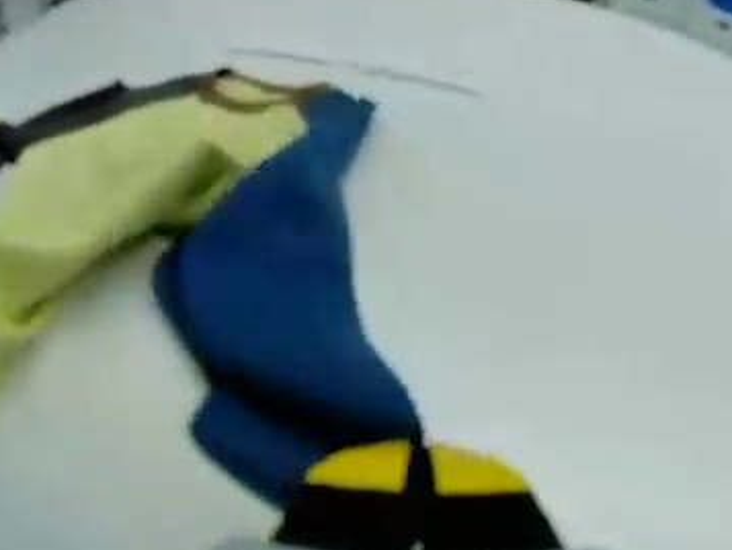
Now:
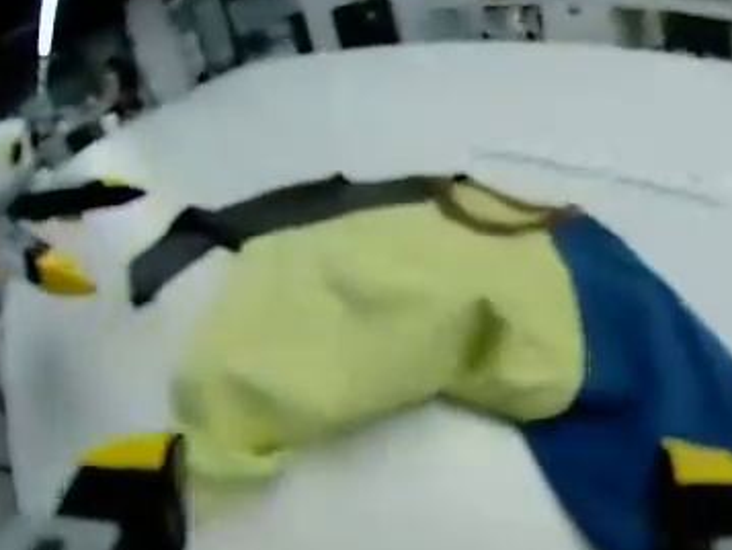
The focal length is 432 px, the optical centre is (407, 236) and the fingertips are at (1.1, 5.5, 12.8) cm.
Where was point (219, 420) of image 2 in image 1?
out of view
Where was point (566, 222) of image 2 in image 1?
[314, 98]
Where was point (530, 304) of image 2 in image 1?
[245, 154]
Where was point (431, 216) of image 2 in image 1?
[191, 104]
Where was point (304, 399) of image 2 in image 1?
[45, 252]
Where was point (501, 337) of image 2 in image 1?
[217, 179]
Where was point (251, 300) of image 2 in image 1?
[17, 195]
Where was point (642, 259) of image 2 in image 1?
[379, 131]
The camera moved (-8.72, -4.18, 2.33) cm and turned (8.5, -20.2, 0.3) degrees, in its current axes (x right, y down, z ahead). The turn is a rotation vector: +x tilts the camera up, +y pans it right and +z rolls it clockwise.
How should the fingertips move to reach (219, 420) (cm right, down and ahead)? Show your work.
In image 1: out of view, so can't triangulate
Depth by eye ≈ 21.1 cm
Right of the camera ≈ -10.6 cm
Down from the camera ≈ 10.3 cm
Offset = (right, down, depth) - fingertips = (-10.6, 10.3, 21.1) - (1.1, 5.5, 12.8) = (-11.7, 4.8, 8.3) cm
Would closing now pinch that exact spot? no
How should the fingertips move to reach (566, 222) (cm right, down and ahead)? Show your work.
In image 1: (314, 98)
Lens distortion: too large to triangulate
Depth by eye ≈ 32.9 cm
Right of the camera ≈ 12.8 cm
Down from the camera ≈ -1.1 cm
Offset = (right, down, depth) - fingertips = (12.8, -1.1, 32.9) - (1.1, 5.5, 12.8) = (11.7, -6.6, 20.1) cm
Would closing now pinch that exact spot? no
